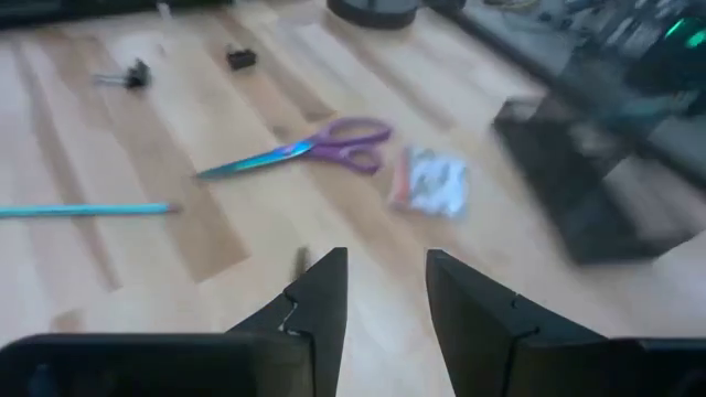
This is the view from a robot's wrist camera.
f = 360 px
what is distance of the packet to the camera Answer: About 0.367 meters.
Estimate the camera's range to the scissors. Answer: About 0.370 meters.
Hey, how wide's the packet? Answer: About 0.080 meters.
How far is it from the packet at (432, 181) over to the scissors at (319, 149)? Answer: About 0.121 meters.
